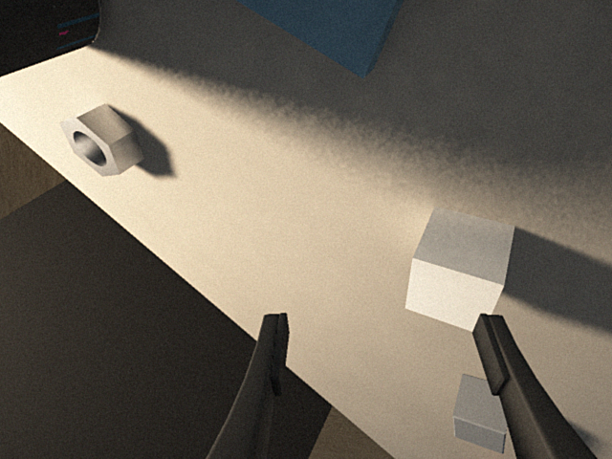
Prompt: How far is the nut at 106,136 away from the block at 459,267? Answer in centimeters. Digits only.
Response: 17.6

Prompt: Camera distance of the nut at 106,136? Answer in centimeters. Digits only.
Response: 19.2

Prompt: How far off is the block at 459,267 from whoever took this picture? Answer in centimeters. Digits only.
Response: 11.4

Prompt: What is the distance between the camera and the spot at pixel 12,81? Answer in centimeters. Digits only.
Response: 23.0

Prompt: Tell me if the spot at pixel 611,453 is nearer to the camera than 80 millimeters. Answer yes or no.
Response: no

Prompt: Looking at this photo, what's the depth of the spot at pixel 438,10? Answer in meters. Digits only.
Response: 0.095

